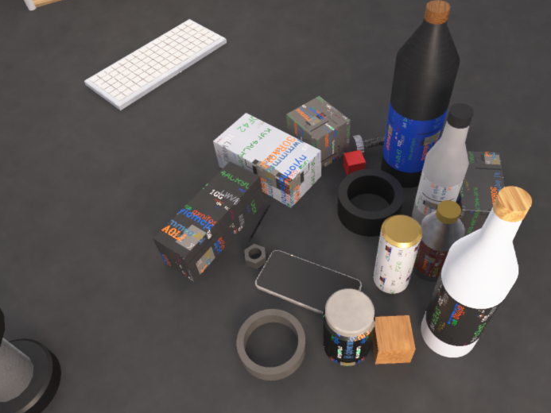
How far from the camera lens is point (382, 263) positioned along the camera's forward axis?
0.68 m

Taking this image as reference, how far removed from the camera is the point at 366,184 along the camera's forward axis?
2.729 feet

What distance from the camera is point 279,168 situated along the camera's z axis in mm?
812

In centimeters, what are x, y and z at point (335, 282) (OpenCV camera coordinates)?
(9.2, 11.5, 74.0)

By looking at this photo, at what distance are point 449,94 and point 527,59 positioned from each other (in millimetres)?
461

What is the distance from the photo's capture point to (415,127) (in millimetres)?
742

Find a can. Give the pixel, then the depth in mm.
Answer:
[397,252], 639 mm

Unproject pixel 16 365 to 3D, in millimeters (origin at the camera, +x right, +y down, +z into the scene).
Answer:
(-326, 201, 625)

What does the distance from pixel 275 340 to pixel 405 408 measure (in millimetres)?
197

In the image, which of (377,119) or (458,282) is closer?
(458,282)

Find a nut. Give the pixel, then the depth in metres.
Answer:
(254, 251), 0.787 metres

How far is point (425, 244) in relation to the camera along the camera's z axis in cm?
67.9

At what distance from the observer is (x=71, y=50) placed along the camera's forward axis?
1.18m

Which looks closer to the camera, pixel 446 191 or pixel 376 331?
pixel 376 331

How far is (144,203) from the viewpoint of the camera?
876 mm

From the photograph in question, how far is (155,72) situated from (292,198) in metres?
0.47

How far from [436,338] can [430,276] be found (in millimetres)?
111

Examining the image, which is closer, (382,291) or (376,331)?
(376,331)

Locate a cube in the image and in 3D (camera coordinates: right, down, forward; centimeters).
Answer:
(393, 340), at (15.4, 17.5, 63.7)

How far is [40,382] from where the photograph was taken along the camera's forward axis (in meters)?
0.65
